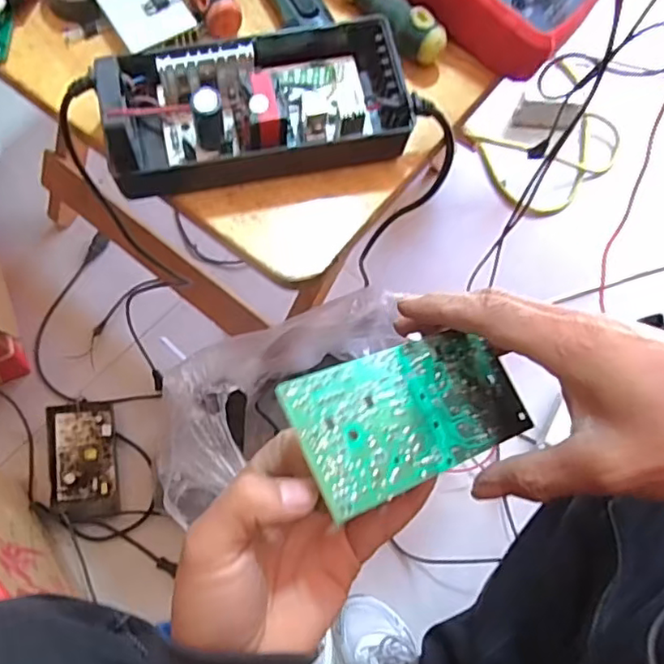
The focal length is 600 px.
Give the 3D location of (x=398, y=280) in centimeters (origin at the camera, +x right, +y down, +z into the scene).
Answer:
(11.3, -8.3, 110.5)

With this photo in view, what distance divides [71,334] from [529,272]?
2.475 ft

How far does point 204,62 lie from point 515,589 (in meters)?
0.51

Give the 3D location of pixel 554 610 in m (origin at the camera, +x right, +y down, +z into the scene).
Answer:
(0.196, 0.250, 0.522)

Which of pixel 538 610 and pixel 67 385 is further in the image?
pixel 67 385

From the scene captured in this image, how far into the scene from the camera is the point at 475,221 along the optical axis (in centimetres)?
108.6

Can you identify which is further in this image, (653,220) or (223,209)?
(653,220)

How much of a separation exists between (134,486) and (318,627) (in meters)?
0.63

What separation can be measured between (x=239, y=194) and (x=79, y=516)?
60.2cm

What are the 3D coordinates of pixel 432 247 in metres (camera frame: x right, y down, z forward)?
(0.171, -0.138, 1.109)

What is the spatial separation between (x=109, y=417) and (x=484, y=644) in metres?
0.58

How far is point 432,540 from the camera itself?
83.8 cm

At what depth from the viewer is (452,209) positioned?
42.84 inches

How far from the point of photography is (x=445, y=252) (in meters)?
1.11

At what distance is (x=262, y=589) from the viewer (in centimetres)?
26.4

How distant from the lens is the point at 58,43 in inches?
16.32

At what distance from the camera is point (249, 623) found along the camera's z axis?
25.3 cm

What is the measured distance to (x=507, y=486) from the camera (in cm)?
29.3

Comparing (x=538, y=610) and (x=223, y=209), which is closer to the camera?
(x=223, y=209)

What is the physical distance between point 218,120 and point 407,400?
7.93 inches

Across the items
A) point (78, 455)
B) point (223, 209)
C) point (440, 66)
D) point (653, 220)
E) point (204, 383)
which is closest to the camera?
point (223, 209)

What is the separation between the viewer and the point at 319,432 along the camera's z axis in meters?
0.27

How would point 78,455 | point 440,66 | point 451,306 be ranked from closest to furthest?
point 451,306 → point 440,66 → point 78,455
